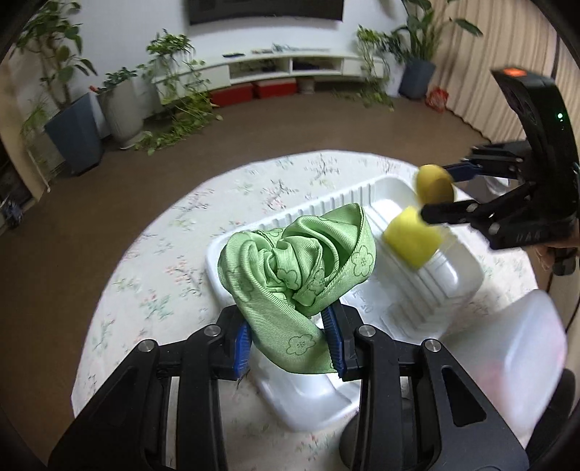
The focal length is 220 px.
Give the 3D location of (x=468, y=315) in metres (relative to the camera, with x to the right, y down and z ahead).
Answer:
(0.216, 0.100, 0.189)

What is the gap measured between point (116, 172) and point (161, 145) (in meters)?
0.350

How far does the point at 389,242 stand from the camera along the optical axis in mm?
245

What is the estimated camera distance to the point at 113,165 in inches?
44.15

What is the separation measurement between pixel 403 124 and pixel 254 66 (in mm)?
1302

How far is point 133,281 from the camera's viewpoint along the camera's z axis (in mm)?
209

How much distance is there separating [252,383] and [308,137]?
1.291 metres

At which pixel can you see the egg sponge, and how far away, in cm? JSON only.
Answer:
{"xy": [433, 183], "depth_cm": 15.8}

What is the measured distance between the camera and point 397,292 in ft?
0.697

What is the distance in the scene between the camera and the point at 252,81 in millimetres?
1476

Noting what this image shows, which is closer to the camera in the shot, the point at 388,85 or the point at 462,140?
the point at 462,140

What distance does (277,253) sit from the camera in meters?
0.093

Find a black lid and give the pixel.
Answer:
(350, 444)

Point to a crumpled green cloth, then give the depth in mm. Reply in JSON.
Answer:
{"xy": [301, 268], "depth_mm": 93}

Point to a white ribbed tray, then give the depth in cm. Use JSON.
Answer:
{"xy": [453, 290], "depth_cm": 20.9}

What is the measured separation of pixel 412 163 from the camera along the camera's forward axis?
116.5 cm

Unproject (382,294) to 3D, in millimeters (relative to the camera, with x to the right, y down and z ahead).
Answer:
(98, 65, 212)

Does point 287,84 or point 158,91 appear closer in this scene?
point 158,91

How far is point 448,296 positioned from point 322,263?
0.705 feet

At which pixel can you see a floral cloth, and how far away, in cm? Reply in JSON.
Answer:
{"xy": [163, 268], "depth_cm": 22.3}

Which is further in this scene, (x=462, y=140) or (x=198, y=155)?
(x=462, y=140)

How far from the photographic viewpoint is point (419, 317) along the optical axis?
0.194 m

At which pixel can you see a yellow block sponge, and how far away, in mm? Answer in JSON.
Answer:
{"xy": [411, 237], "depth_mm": 223}
